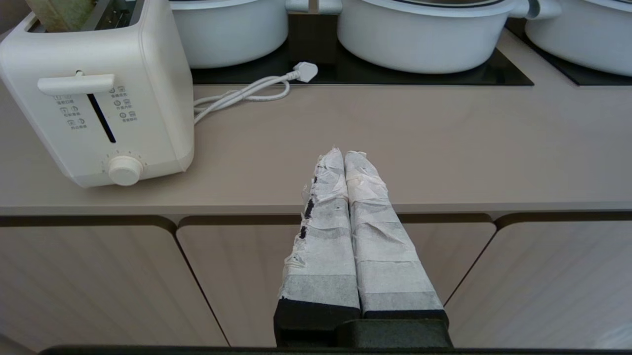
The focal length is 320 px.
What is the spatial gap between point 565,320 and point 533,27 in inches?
23.89

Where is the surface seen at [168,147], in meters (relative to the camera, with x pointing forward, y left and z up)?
(0.333, 0.154, 0.036)

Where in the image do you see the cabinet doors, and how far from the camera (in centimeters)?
(123, 276), 47.5 centimeters

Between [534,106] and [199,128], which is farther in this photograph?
[534,106]

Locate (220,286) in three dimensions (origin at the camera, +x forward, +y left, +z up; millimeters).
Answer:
(496, 149, -161)

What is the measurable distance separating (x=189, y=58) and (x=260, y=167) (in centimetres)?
28.2

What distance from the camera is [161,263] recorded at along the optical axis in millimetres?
448

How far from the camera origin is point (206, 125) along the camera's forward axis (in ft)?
1.54

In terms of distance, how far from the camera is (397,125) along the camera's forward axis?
1.578 feet

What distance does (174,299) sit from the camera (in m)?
0.53

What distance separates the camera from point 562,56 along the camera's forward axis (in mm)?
633

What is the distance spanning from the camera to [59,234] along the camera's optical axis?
1.322ft

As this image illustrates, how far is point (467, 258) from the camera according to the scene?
1.497ft

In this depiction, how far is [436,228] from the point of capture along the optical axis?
405 mm

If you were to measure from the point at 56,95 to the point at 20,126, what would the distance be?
26.8cm

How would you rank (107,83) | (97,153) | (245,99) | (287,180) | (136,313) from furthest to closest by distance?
(136,313) → (245,99) → (287,180) → (97,153) → (107,83)

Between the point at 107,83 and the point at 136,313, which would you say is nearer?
the point at 107,83

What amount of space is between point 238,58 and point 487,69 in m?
0.47
